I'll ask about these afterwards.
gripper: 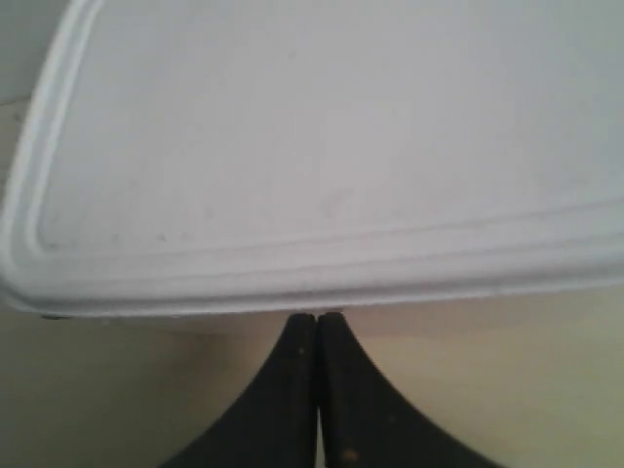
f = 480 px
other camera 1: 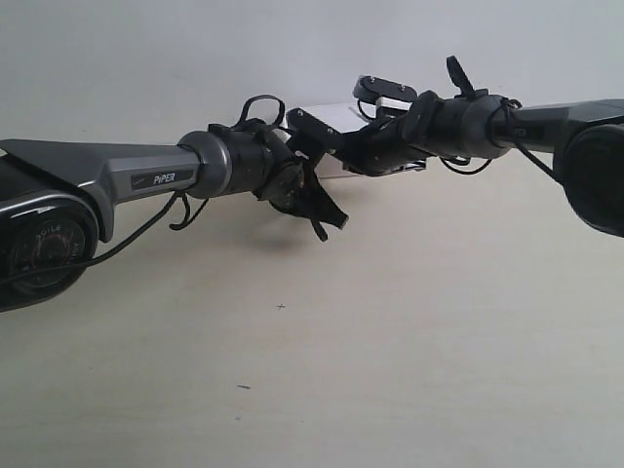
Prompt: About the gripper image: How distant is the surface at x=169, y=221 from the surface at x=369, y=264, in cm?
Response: 6.1 cm.

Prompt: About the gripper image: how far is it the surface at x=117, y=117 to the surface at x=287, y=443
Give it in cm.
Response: 13.5 cm.

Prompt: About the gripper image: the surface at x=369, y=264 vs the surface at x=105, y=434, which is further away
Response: The surface at x=105, y=434.

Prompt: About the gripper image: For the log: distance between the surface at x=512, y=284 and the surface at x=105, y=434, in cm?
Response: 16.0 cm.

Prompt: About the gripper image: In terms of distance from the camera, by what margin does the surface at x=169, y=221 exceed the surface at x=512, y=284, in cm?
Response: 3.6 cm.

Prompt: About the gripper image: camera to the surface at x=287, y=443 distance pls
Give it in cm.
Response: 6.6 cm.

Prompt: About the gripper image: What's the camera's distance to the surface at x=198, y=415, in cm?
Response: 17.3 cm.

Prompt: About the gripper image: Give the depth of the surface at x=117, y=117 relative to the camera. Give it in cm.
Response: 16.6 cm.

